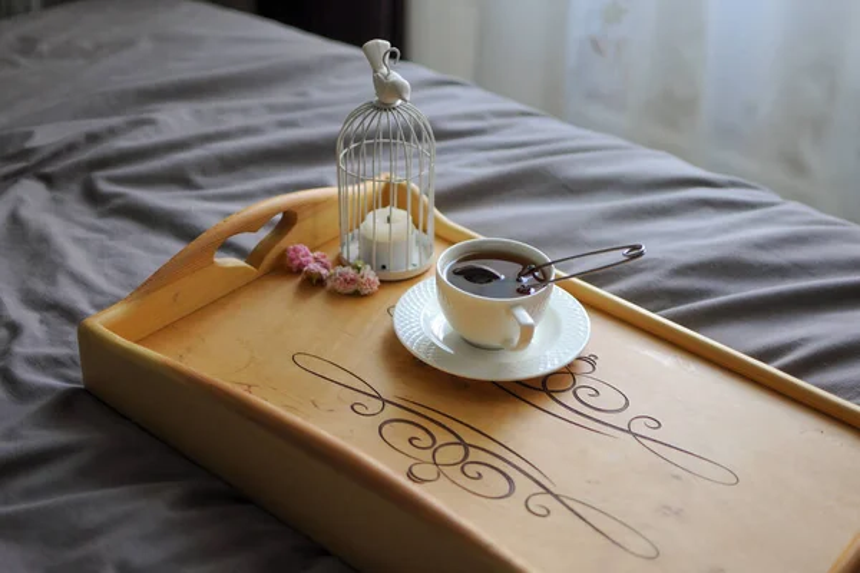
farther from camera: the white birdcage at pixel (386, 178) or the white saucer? the white birdcage
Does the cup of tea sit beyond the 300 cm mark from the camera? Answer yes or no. no
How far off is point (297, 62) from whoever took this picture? about 172 cm
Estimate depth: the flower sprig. about 125 cm
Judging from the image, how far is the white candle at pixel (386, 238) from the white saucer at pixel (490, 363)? about 17 cm
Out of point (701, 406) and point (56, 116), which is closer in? point (701, 406)
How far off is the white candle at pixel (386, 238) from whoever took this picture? about 125 cm
